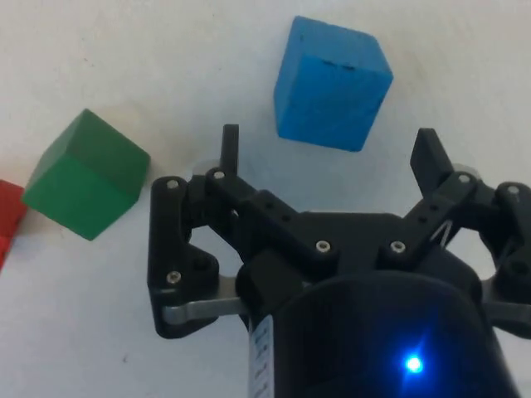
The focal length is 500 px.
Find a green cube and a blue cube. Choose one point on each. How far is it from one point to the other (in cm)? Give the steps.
Green cube: at (85, 175), depth ~ 28.8 cm
Blue cube: at (332, 83), depth ~ 25.4 cm
Difference across the image ~ 14.3 cm
Depth difference = 28.8 - 25.4 = 3.4 cm
Straight-line distance = sqrt(difference across the image**2 + depth difference**2) = sqrt(14.3**2 + 3.4**2) = 14.7 cm
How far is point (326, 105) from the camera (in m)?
0.26
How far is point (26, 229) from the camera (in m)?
0.38
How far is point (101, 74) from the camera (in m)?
0.30
